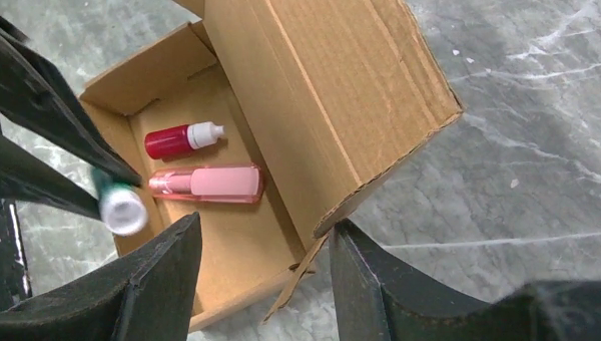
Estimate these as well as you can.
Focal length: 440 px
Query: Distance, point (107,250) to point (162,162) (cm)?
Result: 7.8 centimetres
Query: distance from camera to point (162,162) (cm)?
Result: 32.3 centimetres
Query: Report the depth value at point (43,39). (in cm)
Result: 39.6 centimetres
